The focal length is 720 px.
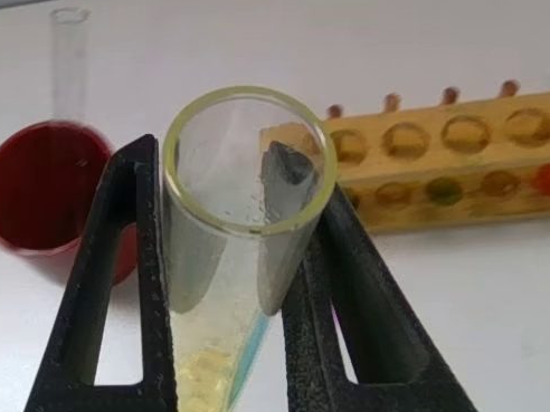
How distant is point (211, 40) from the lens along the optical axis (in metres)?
0.526

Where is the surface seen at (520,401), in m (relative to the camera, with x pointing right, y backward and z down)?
(0.128, -0.413, 0.104)

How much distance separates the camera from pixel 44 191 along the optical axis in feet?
1.438

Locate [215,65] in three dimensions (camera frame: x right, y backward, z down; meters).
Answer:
(-0.044, -0.518, -0.102)

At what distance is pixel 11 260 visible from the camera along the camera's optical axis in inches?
18.41

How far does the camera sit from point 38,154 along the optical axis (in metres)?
0.414

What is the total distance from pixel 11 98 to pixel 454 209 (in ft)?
1.058

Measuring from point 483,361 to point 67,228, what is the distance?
265mm

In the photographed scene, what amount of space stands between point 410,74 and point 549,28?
9.4cm

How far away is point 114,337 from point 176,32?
232 millimetres

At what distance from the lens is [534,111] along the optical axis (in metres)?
0.386

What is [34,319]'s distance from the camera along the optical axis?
1.475 ft

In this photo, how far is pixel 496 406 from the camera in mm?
413

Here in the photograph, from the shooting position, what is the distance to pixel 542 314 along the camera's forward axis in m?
0.431

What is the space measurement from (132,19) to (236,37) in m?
0.084

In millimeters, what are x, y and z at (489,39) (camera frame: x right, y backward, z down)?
(140, -507, -111)

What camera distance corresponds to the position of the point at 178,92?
511 mm
